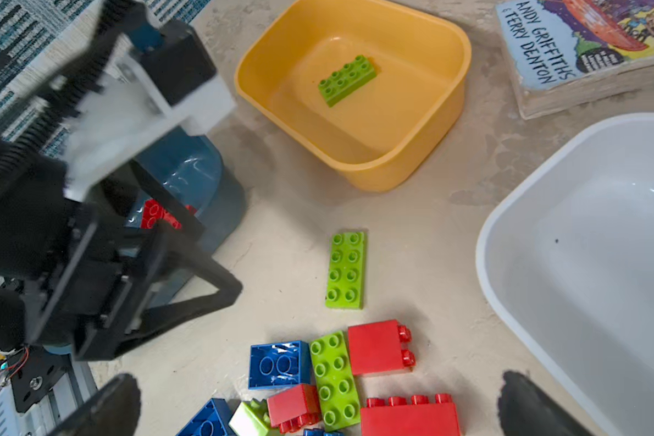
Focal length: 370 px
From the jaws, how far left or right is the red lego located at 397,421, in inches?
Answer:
2.0 in to the right.
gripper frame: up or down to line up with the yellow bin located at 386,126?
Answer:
Down.
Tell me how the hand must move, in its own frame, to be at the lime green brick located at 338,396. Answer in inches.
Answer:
0.5 in to the right / 7.0 in down / 5.2 in forward.
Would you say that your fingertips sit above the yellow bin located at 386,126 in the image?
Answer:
No.
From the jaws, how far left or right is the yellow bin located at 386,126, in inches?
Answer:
2.7 in to the right.
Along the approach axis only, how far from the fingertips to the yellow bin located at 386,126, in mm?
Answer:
325 mm.
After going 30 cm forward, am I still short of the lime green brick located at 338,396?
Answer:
No.
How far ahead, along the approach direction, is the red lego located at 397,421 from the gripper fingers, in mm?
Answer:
99 mm.
